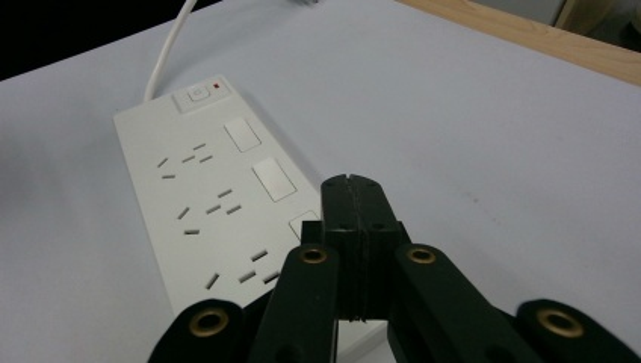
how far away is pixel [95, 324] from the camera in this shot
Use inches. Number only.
6.3
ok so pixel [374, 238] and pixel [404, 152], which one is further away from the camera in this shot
pixel [404, 152]
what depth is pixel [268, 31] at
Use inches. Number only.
13.5
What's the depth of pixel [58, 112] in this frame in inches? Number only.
10.9
